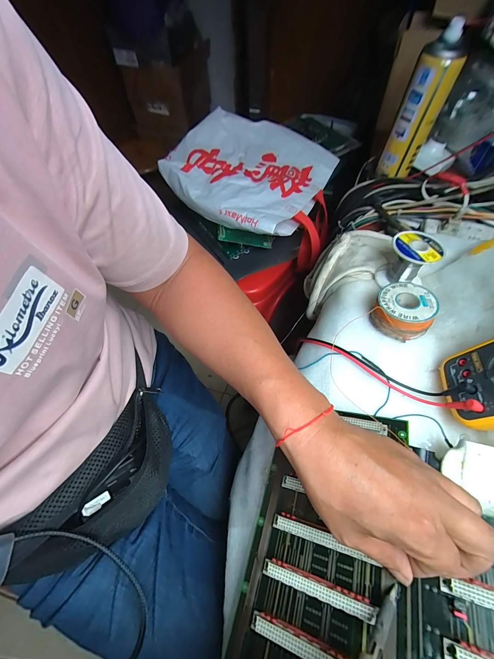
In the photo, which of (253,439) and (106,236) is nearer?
(106,236)

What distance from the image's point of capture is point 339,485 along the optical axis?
0.192 meters

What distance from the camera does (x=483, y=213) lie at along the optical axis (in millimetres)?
444

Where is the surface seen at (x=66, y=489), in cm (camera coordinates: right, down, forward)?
(-17.1, 15.2, 26.4)

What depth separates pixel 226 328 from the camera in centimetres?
25.5

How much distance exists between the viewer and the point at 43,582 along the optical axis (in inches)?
12.24

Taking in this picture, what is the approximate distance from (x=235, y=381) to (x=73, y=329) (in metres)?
0.137

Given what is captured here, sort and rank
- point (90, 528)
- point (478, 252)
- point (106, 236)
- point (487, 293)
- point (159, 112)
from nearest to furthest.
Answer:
point (106, 236)
point (90, 528)
point (487, 293)
point (478, 252)
point (159, 112)

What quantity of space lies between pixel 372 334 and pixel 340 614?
0.905 ft

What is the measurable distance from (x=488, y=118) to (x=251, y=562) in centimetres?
78.7

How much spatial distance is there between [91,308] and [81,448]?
0.486 ft

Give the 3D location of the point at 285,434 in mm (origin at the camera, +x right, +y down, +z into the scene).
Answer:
(30, 80, 214)

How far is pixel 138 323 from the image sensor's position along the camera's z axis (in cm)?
42.9

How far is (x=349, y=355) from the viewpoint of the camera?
0.348 metres

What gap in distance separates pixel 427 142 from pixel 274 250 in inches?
14.32

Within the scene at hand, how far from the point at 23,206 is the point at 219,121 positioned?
2.067 ft

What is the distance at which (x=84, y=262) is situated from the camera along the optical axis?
0.694 feet

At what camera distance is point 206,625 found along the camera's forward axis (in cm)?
28.0

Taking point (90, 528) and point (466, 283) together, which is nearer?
point (90, 528)

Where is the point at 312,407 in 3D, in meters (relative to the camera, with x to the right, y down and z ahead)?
(0.052, 0.062, 0.221)

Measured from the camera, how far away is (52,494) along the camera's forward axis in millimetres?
259

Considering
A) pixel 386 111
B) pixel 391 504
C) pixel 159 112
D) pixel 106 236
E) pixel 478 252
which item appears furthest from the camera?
pixel 159 112

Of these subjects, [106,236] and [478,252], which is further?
[478,252]
